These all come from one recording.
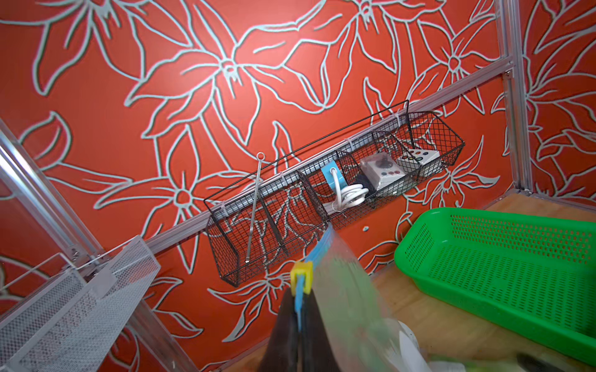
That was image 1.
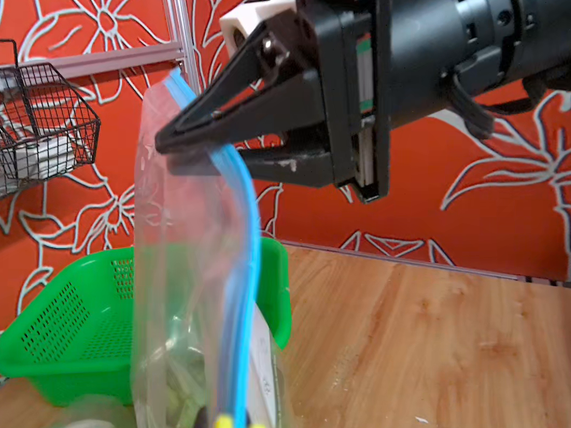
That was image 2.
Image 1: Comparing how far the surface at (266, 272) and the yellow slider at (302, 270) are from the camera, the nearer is the yellow slider at (302, 270).
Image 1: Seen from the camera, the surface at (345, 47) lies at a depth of 20.0 in.
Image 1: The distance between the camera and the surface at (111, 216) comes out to 17.3 in.
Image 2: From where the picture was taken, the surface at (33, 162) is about 15.3 in away.
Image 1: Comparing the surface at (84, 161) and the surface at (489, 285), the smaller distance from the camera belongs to the surface at (84, 161).
